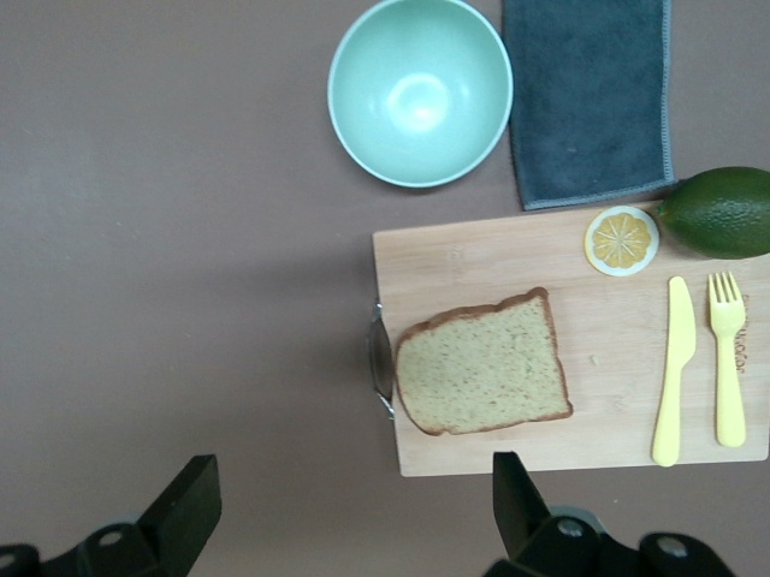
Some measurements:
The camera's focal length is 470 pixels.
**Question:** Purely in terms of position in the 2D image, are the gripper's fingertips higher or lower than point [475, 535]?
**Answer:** higher

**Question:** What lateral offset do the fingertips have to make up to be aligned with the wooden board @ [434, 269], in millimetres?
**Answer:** right 54 millimetres

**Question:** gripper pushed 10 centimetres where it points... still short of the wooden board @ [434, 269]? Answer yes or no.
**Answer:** yes

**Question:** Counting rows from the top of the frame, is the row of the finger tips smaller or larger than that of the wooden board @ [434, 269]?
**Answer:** larger

